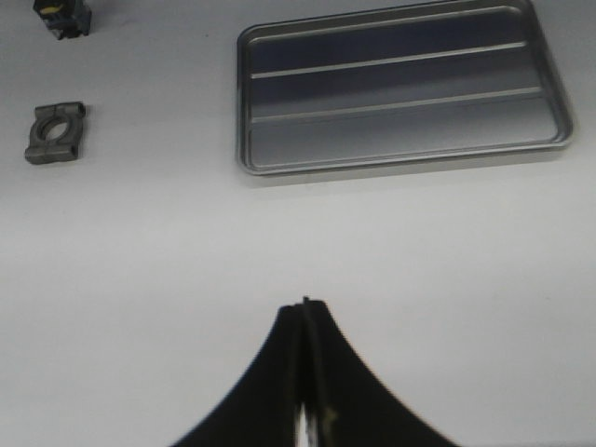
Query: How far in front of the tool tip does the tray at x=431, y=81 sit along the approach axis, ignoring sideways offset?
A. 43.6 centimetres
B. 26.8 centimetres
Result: B.
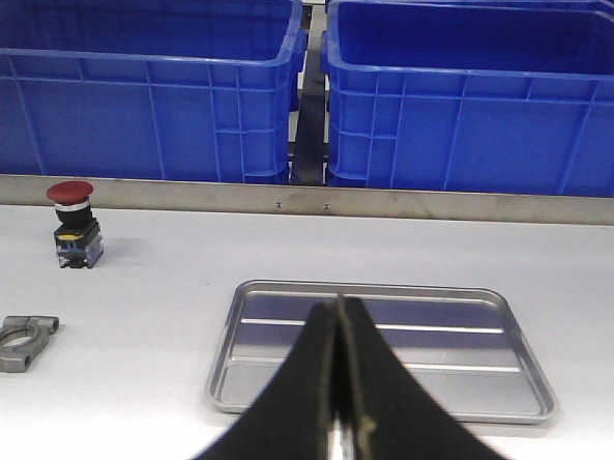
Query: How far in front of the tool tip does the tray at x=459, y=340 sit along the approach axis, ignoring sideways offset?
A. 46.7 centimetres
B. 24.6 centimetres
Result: B.
